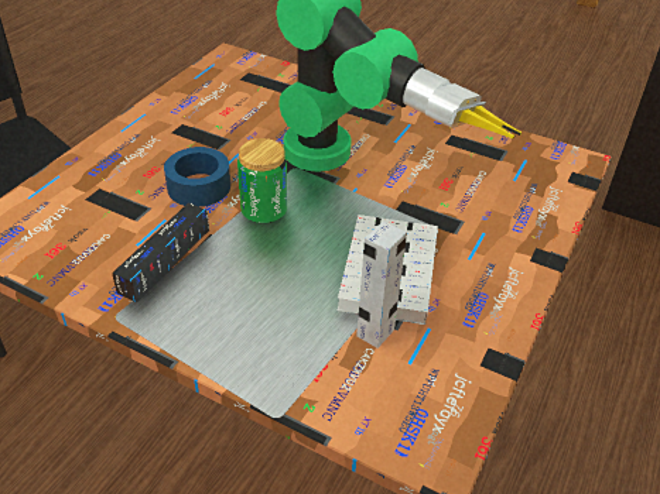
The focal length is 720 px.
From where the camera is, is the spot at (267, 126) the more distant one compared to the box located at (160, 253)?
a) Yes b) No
a
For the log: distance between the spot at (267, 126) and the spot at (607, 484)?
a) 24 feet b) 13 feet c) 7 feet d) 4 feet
d
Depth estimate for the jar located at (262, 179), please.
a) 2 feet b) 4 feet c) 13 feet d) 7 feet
b
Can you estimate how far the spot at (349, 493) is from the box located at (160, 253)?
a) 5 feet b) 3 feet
b
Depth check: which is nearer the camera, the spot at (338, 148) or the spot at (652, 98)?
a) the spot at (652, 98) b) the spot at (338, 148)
b
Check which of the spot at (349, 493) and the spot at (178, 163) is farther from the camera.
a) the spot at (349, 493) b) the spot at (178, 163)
a
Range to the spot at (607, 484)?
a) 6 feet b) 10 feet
a
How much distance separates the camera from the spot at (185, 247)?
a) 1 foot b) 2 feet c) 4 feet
c
